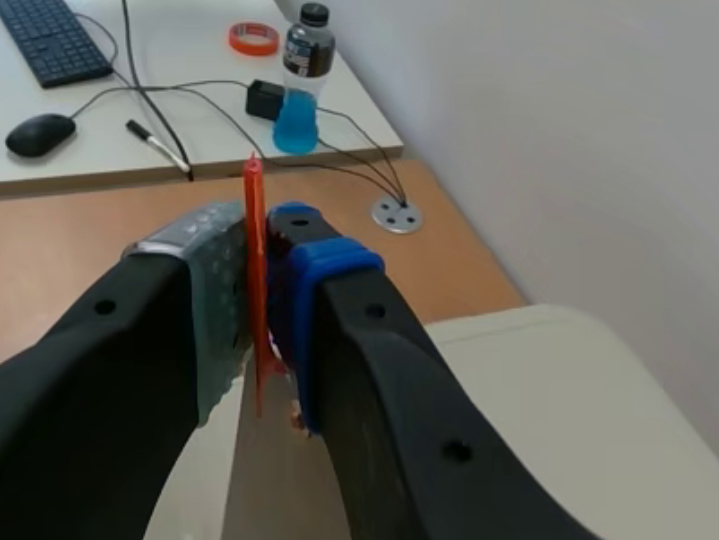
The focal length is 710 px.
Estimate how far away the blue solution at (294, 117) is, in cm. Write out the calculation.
True size: about 9.3 cm
Opposite edges: (294, 90), (294, 153)
Apparent size = 153 - 90 = 63 px
Distance = focal length * true size / apparent size = 710 * 9.3 / 63 = 104.8 cm
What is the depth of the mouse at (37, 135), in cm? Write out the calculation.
True size: about 9.1 cm
Opposite edges: (13, 152), (67, 116)
Apparent size = sqrt((67 - 13)^2 + (152 - 116)^2) = 65 px
Distance = focal length * true size / apparent size = 710 * 9.1 / 65 = 99.4 cm
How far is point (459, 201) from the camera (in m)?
1.031
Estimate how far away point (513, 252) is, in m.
0.932
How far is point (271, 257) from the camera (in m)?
0.120
